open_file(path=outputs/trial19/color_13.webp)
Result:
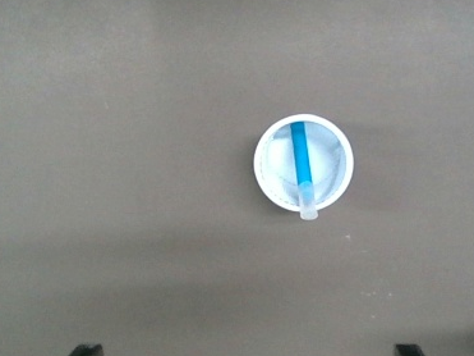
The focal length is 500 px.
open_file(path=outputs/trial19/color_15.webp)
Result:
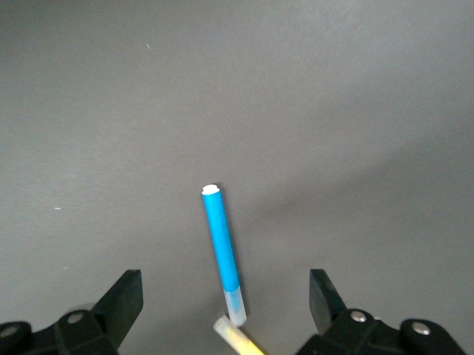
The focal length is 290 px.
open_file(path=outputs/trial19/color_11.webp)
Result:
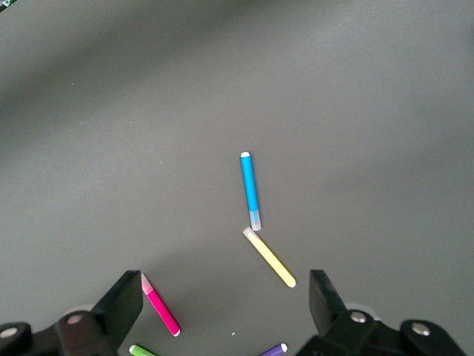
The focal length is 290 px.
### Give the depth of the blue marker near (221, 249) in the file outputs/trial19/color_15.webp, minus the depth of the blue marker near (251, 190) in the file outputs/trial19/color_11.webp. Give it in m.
-0.220

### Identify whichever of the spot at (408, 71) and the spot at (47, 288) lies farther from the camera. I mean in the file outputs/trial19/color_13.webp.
spot at (47, 288)

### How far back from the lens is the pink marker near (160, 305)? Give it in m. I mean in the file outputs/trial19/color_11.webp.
0.521

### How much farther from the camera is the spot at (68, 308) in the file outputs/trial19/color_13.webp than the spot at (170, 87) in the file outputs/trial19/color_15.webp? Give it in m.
0.379

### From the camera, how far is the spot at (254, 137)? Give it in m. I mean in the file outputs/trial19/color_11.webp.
0.471

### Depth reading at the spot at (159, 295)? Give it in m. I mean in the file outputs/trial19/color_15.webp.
0.274

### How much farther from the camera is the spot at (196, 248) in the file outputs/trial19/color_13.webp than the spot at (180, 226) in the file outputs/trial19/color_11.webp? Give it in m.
0.086

